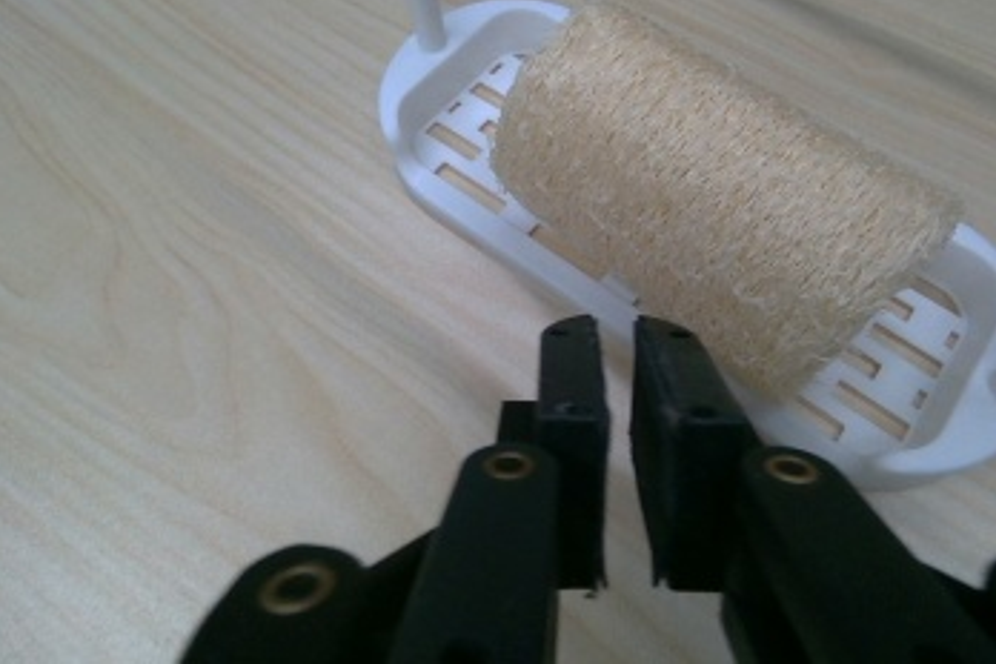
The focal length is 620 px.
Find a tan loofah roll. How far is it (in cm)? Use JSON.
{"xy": [765, 227], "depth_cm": 10.5}
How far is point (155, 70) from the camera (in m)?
0.18
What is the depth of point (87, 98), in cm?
17.9
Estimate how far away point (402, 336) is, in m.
0.15
